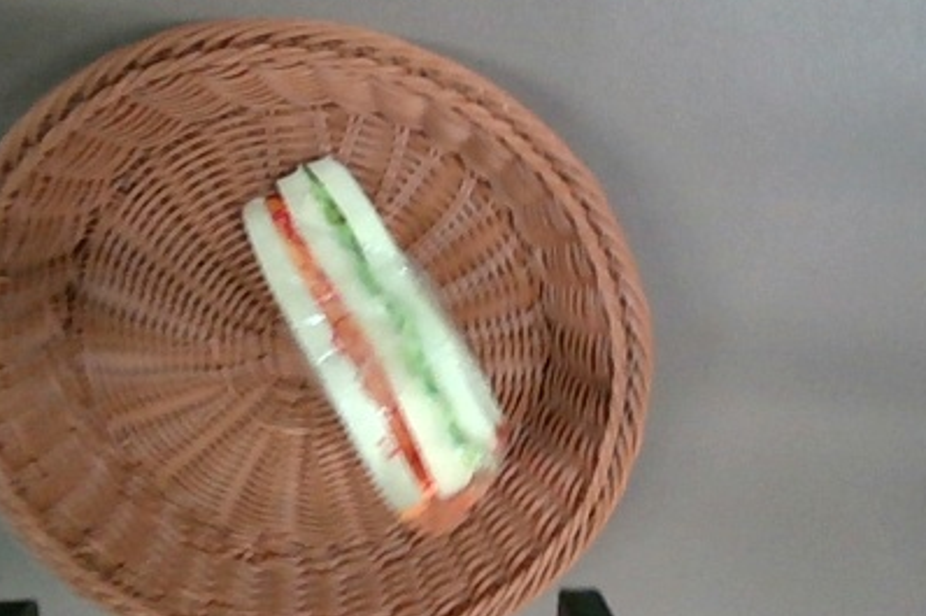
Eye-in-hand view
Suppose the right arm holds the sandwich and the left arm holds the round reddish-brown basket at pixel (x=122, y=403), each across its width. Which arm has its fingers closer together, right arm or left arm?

right arm

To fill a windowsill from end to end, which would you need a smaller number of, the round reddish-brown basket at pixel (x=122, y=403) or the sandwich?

the round reddish-brown basket

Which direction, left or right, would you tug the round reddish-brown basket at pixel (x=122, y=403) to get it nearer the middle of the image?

right

